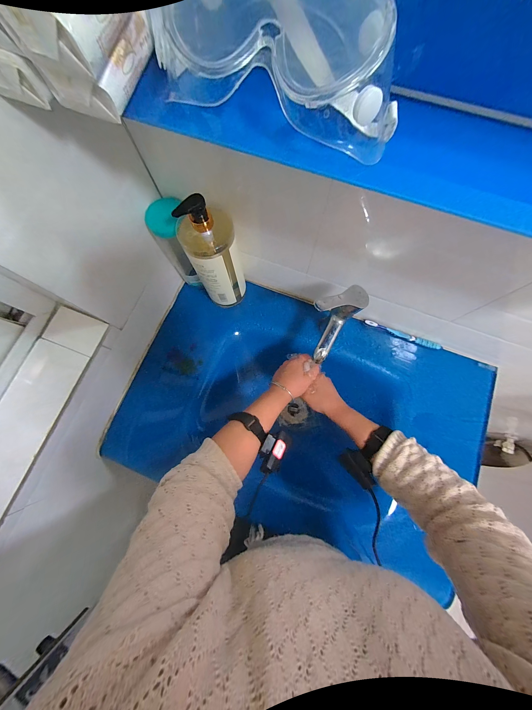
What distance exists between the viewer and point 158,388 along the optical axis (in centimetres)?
56.2

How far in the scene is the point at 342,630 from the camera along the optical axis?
0.631 feet

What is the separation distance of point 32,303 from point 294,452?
623 millimetres

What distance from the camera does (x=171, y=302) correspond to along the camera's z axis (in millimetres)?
579

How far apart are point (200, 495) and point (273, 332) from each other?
0.40m

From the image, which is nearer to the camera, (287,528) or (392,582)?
(392,582)

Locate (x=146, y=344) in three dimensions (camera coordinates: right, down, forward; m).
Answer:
(-0.283, -0.024, 0.550)

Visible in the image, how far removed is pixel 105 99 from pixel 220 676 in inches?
16.14

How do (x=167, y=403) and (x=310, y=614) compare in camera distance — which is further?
(x=167, y=403)

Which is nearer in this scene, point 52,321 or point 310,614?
point 310,614

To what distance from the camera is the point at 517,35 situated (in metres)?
0.15

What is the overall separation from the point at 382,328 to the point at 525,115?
1.310ft

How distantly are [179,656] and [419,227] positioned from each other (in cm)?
45.7

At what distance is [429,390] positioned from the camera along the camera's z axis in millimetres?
544

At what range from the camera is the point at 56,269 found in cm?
31.6

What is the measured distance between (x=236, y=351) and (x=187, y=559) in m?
0.44

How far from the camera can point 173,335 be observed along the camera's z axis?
57.3 centimetres

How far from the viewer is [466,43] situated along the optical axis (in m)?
0.16

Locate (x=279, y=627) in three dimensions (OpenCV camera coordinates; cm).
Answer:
(1.0, 20.0, 17.0)

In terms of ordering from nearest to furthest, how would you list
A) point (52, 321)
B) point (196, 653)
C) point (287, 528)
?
point (196, 653) < point (52, 321) < point (287, 528)

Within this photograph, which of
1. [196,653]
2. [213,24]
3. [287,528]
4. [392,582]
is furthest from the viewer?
[287,528]

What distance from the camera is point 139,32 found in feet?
0.60

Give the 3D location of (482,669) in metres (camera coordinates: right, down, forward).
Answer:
(0.156, 0.227, 0.167)
